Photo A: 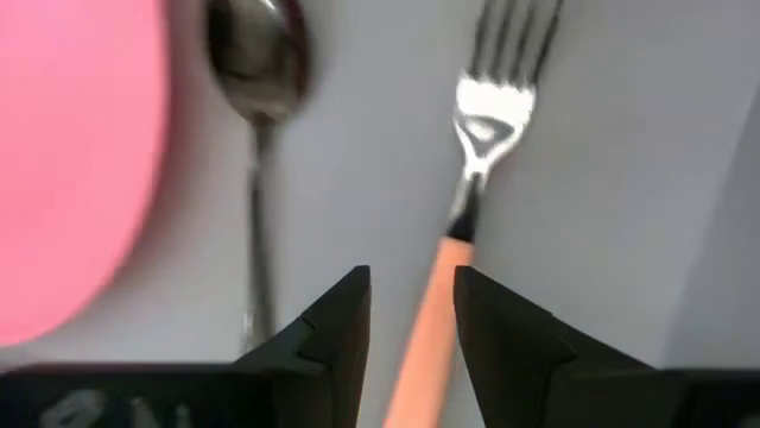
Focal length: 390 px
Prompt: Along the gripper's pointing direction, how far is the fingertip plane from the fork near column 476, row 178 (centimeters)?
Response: 2.8

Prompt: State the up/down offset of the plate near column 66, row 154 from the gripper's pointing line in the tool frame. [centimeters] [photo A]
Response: up: 2.3

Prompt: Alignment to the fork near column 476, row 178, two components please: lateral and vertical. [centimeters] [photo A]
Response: right: 2.1 / up: 2.2

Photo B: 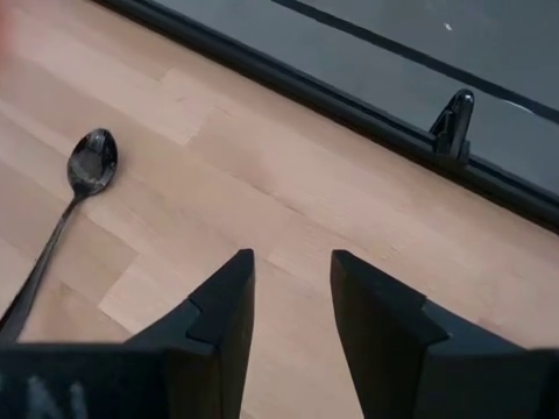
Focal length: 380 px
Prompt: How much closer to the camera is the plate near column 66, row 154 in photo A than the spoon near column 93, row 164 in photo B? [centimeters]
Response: 13.4

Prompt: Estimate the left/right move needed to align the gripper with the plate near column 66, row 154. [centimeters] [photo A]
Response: left: 14.2

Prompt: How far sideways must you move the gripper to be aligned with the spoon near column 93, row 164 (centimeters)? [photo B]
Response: left: 14.0

